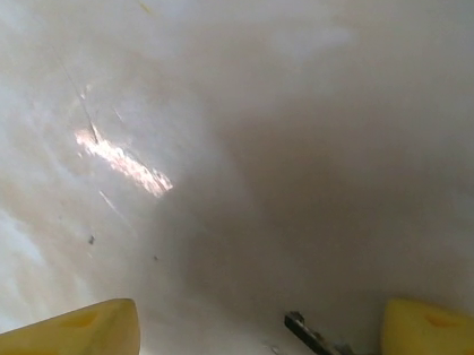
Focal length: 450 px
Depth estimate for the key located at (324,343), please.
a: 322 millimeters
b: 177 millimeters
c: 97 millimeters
c
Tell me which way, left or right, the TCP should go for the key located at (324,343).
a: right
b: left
a
